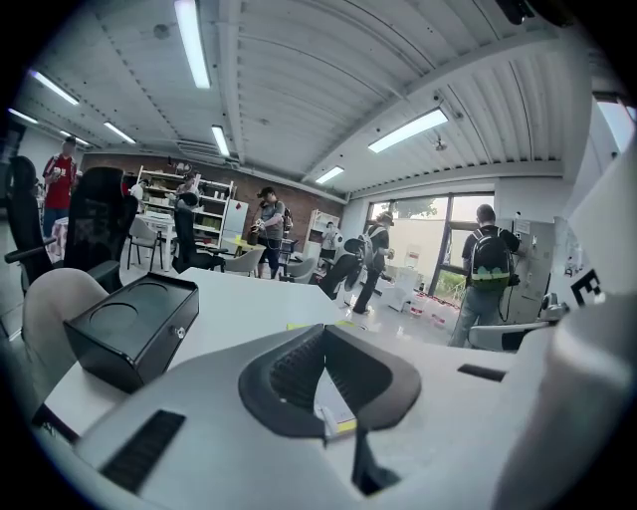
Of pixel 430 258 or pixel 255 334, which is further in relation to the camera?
pixel 430 258

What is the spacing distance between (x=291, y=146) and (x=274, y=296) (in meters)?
3.42

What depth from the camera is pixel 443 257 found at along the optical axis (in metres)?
2.43

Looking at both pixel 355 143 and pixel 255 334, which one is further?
pixel 355 143

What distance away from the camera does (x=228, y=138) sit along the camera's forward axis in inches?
103.39

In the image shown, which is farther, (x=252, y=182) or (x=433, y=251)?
(x=252, y=182)

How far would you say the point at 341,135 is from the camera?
2.22 meters

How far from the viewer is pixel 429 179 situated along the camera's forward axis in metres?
2.49

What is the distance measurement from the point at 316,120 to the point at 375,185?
8.490ft

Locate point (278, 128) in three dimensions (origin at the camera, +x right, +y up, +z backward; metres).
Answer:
(-0.792, 2.298, -2.279)

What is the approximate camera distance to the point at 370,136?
206.4cm

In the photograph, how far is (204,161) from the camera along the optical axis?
314.4 cm

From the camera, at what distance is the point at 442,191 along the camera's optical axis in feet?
8.14

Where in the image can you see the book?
(311, 324)

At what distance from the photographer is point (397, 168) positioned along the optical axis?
9.104ft

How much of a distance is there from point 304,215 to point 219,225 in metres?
2.44

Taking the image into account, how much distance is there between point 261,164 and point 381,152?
3309 millimetres

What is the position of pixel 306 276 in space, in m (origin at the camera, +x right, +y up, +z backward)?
(-0.128, -0.213, -1.292)
